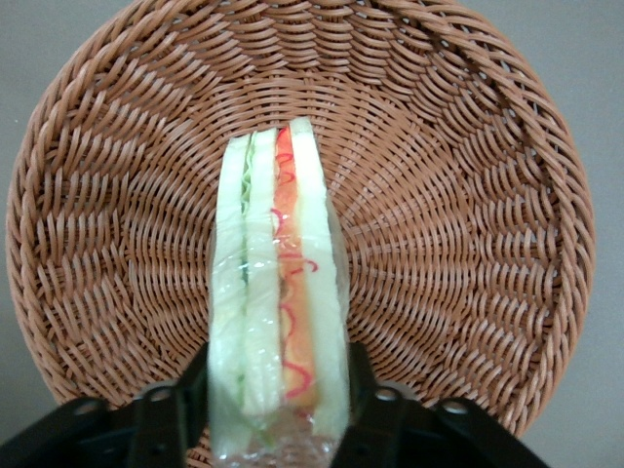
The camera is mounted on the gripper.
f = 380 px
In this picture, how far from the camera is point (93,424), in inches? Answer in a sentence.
Point (93,424) is at a depth of 4.0 inches.
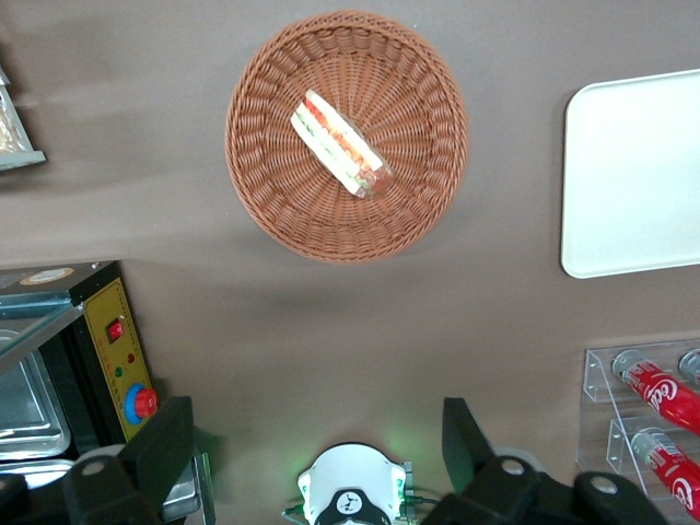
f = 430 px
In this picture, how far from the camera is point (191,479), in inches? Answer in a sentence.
Point (191,479) is at a depth of 26.1 inches.
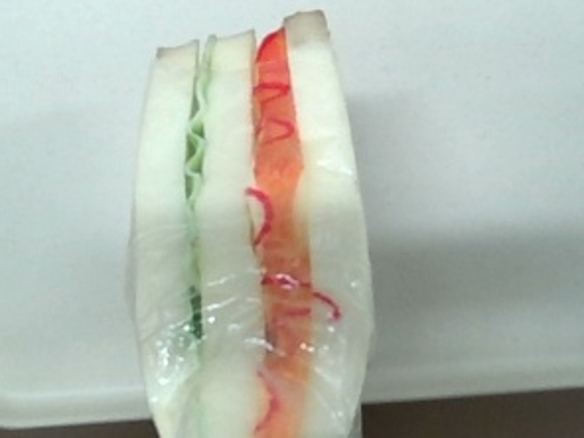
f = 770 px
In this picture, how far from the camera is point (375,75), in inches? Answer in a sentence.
Point (375,75) is at a depth of 11.6 inches.
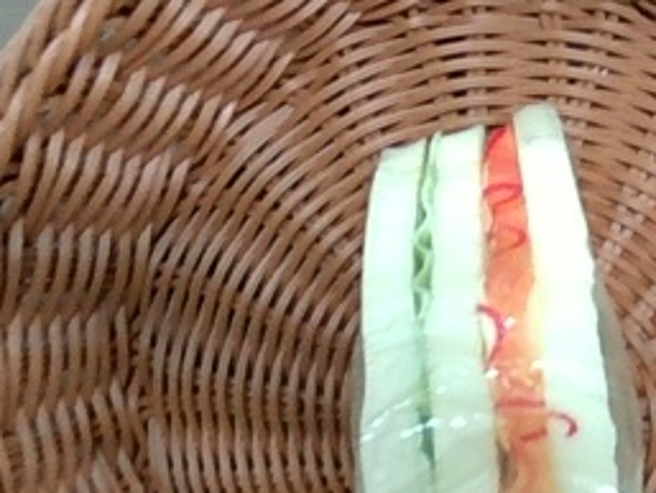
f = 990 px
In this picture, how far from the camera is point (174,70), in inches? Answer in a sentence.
Point (174,70) is at a depth of 10.2 inches.
